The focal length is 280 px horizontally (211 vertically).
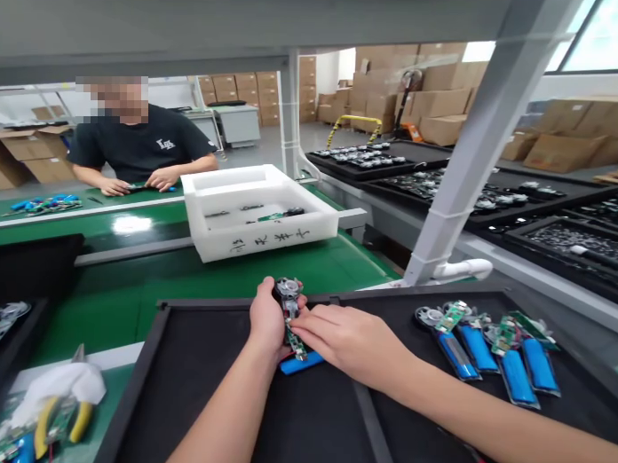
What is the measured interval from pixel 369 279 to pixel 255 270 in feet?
0.817

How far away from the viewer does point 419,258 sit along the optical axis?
1.572 ft

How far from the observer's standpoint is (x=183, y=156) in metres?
1.130

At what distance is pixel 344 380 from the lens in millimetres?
323

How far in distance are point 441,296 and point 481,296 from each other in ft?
0.203

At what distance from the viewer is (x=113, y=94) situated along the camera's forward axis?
3.012ft

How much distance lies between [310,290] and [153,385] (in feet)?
1.091

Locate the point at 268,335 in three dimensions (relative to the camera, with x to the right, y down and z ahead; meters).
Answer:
(-0.050, 0.167, 0.326)

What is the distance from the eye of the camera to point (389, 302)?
0.452 m

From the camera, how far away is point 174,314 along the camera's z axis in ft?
1.325

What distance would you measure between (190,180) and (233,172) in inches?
6.30

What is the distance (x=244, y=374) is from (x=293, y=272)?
350 mm

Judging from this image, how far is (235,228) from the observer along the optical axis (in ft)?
1.875

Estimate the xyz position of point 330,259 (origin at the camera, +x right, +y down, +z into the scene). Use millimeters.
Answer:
(47, 88, 655)

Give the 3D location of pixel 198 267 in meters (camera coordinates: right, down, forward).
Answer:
(-0.260, 0.112, 0.619)

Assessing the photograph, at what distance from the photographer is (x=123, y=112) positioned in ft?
3.133

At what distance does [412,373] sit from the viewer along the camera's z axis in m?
0.273
